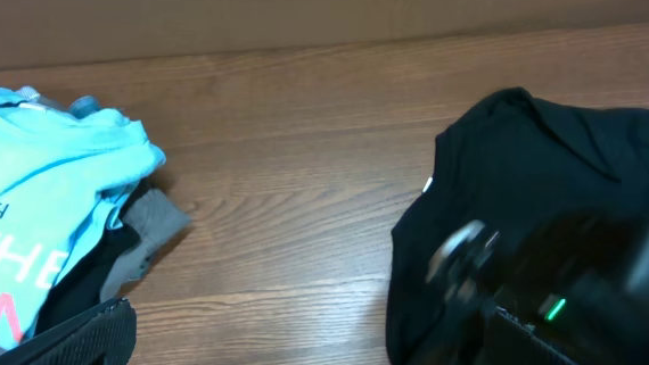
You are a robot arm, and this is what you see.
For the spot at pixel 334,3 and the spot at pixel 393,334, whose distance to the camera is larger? the spot at pixel 334,3
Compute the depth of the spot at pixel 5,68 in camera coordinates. approx. 555 mm
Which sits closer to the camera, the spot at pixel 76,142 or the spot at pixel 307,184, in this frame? the spot at pixel 76,142
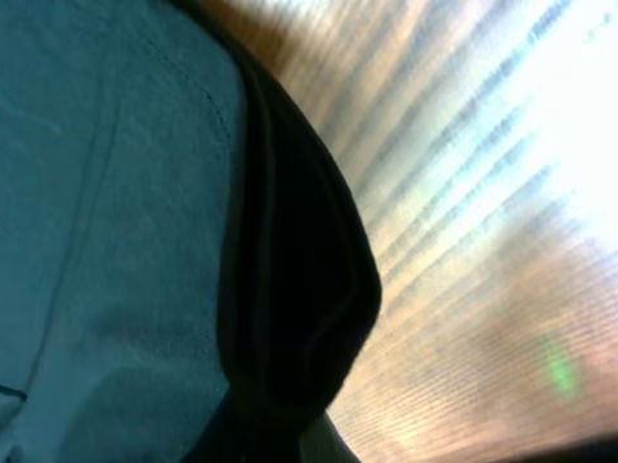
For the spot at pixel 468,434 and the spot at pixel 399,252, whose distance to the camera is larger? the spot at pixel 468,434
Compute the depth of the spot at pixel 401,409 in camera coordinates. approx. 241 mm
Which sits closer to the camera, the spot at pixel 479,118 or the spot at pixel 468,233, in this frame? the spot at pixel 479,118
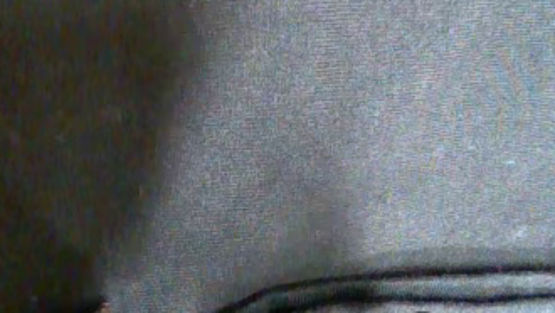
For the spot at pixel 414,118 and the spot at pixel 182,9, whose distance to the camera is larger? the spot at pixel 414,118
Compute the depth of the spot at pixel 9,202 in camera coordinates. approx. 92 mm
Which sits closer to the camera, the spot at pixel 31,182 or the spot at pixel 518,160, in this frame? the spot at pixel 31,182
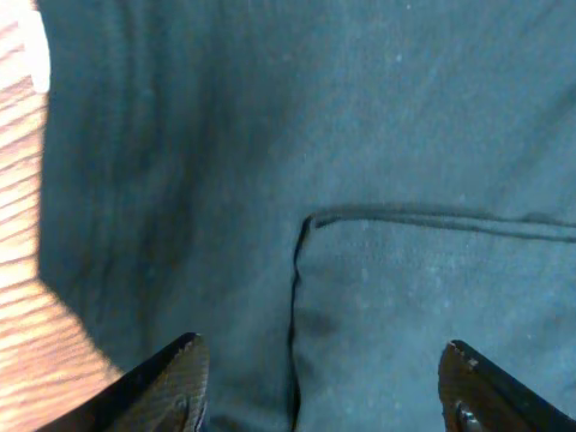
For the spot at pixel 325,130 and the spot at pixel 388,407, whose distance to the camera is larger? the spot at pixel 388,407
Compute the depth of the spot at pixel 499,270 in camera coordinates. approx. 178 mm
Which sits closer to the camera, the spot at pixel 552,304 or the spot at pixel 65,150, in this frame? the spot at pixel 65,150
